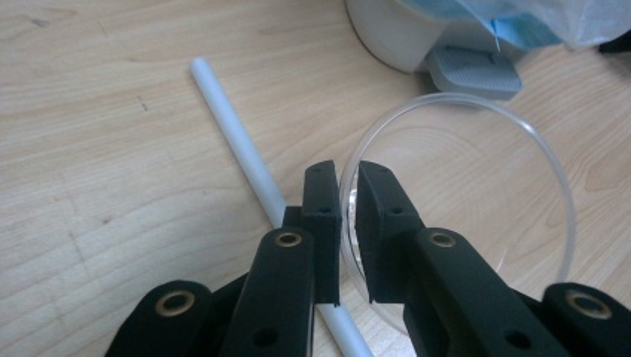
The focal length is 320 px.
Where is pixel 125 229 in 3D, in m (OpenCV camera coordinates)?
(-0.092, 0.025, 0.156)

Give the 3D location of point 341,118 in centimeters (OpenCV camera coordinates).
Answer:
(1.8, -4.1, 21.9)

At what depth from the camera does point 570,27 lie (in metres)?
0.180

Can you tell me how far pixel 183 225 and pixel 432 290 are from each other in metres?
0.136

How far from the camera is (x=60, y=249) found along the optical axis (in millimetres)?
146

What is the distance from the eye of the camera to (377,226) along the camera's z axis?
0.081 metres

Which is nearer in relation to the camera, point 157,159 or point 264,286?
point 264,286

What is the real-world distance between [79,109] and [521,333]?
0.714 ft

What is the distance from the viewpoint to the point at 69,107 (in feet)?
0.583

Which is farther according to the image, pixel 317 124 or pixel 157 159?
pixel 317 124

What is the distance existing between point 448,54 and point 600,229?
16.5cm

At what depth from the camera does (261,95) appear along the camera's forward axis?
0.212 metres

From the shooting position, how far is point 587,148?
26.6 cm

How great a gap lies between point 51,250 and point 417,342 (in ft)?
0.529

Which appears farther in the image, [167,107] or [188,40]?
[188,40]

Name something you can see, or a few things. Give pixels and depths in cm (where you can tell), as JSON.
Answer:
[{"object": "white straw", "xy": [243, 149], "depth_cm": 18.3}, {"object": "clear plastic cup", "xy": [521, 149]}]

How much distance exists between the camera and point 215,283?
15.5 cm

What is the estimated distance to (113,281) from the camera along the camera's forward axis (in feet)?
0.478
